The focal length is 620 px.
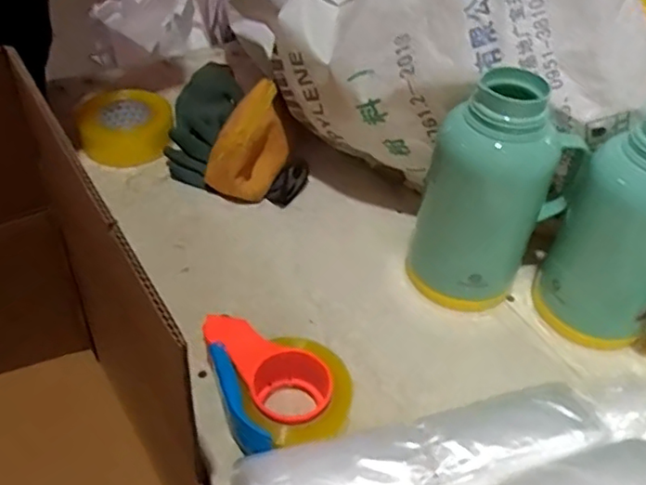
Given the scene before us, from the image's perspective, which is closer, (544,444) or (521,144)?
(544,444)

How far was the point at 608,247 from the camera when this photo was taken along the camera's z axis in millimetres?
660

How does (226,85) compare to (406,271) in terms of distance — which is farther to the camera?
(226,85)

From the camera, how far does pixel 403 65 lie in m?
0.70

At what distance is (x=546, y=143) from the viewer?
631 mm

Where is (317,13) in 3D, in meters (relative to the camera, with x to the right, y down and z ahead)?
(-0.006, -0.275, 0.748)

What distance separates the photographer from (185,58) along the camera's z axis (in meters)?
1.15

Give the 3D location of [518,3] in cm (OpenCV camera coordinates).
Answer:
(20.4, -25.0, 65.1)

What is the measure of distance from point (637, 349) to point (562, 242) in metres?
0.15

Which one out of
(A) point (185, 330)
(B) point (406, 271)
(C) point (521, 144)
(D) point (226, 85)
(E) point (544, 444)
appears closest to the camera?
(E) point (544, 444)

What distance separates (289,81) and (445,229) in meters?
0.28

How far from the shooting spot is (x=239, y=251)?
2.514 feet

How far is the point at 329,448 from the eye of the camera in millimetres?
547

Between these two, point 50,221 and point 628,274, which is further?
point 50,221

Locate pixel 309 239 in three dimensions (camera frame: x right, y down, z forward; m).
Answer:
(-0.017, -0.004, 0.798)

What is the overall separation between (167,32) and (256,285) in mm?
641

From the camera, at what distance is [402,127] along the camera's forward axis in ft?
2.43

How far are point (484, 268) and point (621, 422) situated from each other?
20.5 cm

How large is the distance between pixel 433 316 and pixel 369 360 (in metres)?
0.10

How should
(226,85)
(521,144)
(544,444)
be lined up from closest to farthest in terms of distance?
1. (544,444)
2. (521,144)
3. (226,85)

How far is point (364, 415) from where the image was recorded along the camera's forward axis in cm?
63.3

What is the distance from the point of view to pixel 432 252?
717mm

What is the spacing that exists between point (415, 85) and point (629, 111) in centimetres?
22.6
